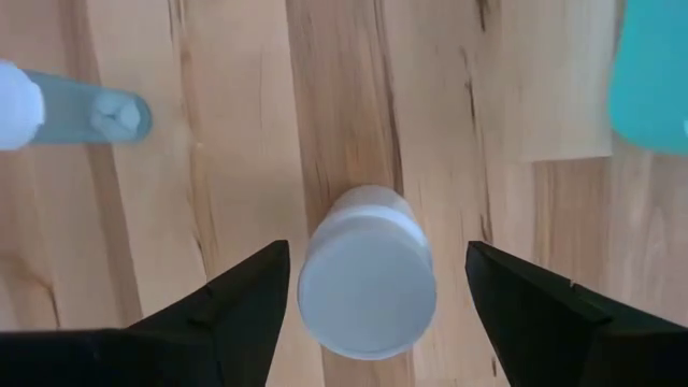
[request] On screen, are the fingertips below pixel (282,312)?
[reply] No.
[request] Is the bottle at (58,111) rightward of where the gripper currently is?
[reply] No.
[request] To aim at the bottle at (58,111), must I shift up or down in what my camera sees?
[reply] Up.
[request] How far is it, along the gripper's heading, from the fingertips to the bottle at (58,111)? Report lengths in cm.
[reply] 1.4 centimeters.
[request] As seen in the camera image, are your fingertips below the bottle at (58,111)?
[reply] Yes.
